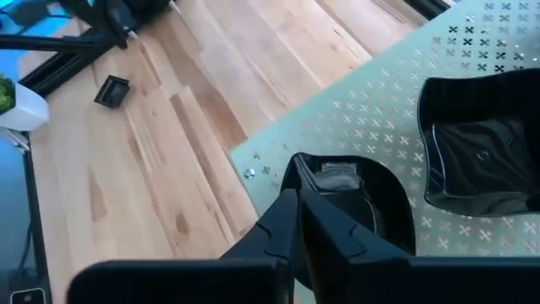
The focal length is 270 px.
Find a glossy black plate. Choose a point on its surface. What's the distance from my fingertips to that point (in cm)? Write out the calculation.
Where the fingertips would meet: at (302, 199), depth ≈ 10.9 cm
Glossy black plate: at (478, 112), depth ≈ 17.9 cm
Forward = object depth − fingertip depth = 17.9 − 10.9 = 7.0 cm
Right of the fingertips ≈ 12.3 cm
Down from the fingertips ≈ -4.5 cm
Straight-line distance = √(forward² + right² + down²) = √(7.0² + 12.3² + (-4.5)²) = 14.9 cm
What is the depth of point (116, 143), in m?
0.499
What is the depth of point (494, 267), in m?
0.035
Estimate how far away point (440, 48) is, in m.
0.218
